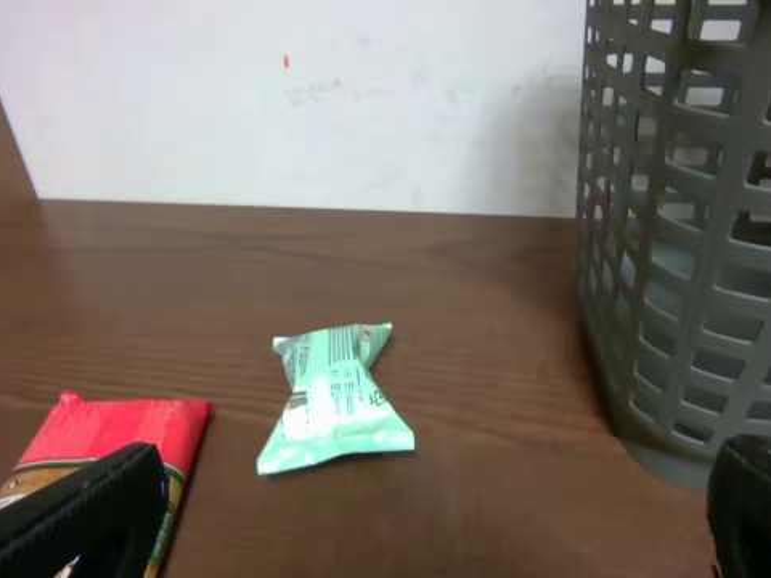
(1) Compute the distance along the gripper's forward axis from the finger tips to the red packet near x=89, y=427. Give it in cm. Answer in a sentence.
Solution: Along the tool axis, the red packet near x=89, y=427 sits beyond the tool tip by 16.2 cm.
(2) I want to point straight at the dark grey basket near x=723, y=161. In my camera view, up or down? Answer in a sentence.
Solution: To be aimed dead at the dark grey basket, I should move in my camera view up.
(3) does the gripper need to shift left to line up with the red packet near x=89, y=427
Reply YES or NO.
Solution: YES.
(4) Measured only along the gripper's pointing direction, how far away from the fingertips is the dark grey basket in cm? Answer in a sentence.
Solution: The fingertips would draw level with the dark grey basket after a forward move of 12.0 cm.
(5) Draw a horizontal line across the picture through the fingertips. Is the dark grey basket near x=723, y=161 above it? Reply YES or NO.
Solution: YES.
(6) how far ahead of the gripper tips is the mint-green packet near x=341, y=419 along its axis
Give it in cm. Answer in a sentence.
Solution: In the gripper's forward direction, the gap from the tips to the mint-green packet near x=341, y=419 measures 16.4 cm.
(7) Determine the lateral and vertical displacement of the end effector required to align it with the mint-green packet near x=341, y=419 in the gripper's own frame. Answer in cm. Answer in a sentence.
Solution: The sideways and vertical offset from the gripper's axis to the mint-green packet near x=341, y=419 is 3.9 cm to the left and 12.5 cm down.
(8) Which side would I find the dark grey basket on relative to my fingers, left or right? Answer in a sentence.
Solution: The dark grey basket is positioned to the gripper's right.
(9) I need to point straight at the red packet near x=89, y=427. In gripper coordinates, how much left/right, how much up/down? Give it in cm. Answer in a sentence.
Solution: The in-plane displacement from the gripper axis to the red packet near x=89, y=427 amounts to 18.5 cm to the left and 13.1 cm down.
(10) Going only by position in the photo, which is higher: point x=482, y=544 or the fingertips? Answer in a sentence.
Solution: In the photo, the fingertips appear higher than point x=482, y=544.
